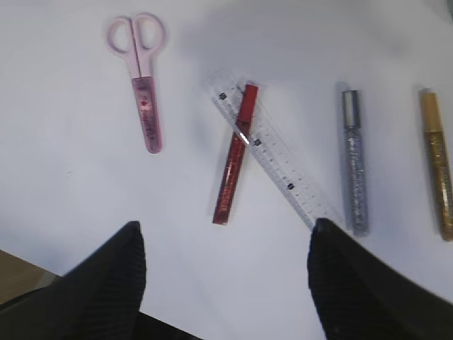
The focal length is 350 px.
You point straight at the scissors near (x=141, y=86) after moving 7.0 cm to the left and 0.1 cm up.
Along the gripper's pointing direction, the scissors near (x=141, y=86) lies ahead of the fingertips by 21.4 cm.
